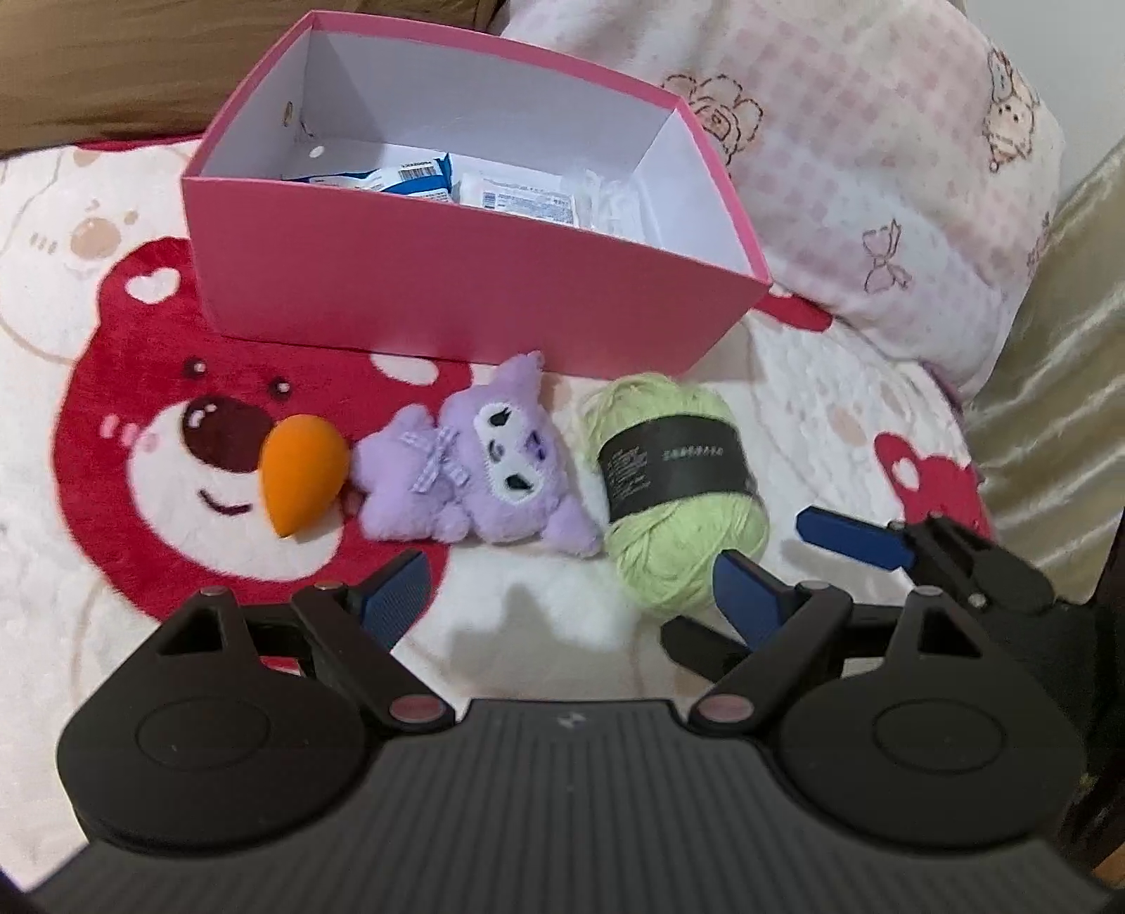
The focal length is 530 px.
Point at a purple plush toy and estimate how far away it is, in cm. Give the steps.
Pixel: (486, 474)
Opposite edges: (359, 520), (564, 452)
Span in pixels = sqrt((564 - 359)^2 + (520 - 452)^2) = 216 px
Actual span: about 10.1 cm
Distance from the camera = focal length * actual span / span in pixels = 530 * 10.1 / 216 = 24.8 cm
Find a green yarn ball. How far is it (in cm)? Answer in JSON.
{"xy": [661, 550], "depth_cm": 22.0}
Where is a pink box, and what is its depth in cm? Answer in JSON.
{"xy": [314, 264], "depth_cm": 20.2}
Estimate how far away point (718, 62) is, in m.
0.33
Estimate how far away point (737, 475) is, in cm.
23.1
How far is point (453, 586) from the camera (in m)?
0.23
